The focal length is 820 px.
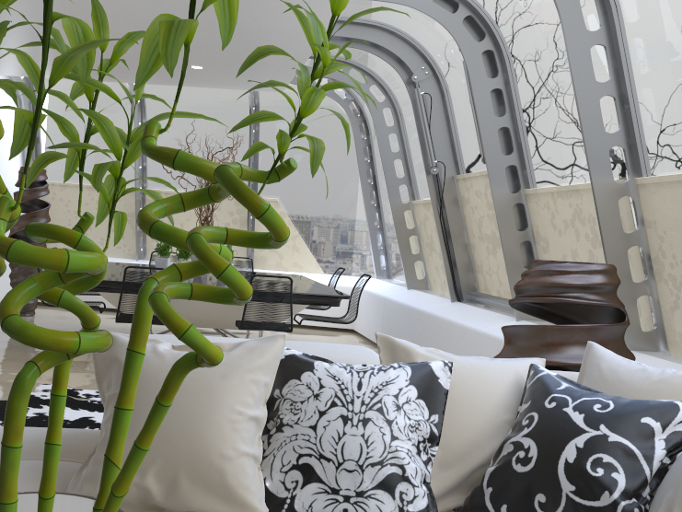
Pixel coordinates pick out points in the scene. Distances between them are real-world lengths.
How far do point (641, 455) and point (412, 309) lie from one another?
19.9ft

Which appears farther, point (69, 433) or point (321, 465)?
point (69, 433)

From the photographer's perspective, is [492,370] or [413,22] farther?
[413,22]

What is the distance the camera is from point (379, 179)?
1078 cm

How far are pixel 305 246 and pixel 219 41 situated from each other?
14.8 ft

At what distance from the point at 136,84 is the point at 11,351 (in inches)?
275

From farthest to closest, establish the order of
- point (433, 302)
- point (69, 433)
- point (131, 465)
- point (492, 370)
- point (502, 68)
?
point (433, 302) → point (502, 68) → point (69, 433) → point (492, 370) → point (131, 465)

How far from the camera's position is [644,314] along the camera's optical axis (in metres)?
5.01

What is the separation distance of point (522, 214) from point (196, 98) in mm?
5744

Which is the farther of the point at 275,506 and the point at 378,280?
the point at 378,280

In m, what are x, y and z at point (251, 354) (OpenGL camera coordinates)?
(-0.26, -0.29, -2.37)

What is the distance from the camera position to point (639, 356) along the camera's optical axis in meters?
4.69

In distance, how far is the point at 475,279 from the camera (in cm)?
781

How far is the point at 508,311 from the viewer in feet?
22.6

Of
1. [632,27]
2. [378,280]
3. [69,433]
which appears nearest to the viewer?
[69,433]

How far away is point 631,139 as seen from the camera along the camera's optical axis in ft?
15.7

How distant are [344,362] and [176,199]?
77.2 inches

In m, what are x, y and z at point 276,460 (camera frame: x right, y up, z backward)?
(-0.18, -0.57, -2.28)

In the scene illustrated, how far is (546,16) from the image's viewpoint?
17.9 ft

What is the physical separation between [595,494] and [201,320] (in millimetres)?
5711

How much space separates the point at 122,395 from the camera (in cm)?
89

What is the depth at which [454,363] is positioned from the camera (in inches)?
103

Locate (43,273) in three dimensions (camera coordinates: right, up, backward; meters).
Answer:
(-0.28, -0.02, -0.76)
